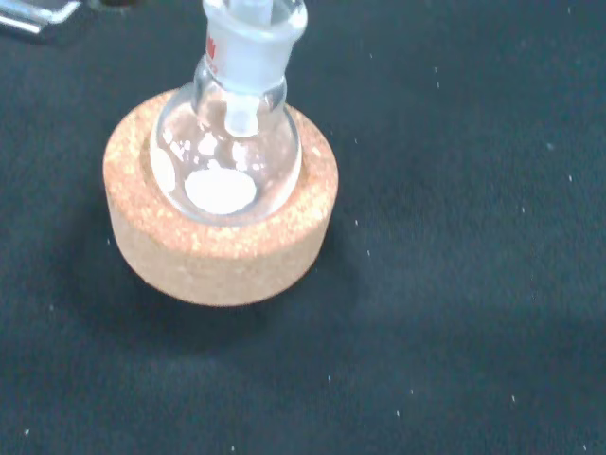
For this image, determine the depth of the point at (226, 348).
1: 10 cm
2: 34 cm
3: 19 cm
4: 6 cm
3
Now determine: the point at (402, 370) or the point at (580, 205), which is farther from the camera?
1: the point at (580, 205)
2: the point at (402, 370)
1
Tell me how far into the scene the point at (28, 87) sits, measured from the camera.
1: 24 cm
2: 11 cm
1
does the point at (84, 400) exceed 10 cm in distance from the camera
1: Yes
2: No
1
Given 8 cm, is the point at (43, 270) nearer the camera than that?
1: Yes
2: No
2
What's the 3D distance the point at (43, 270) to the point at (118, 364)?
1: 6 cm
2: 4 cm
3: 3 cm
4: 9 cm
2
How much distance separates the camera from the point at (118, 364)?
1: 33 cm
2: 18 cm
2
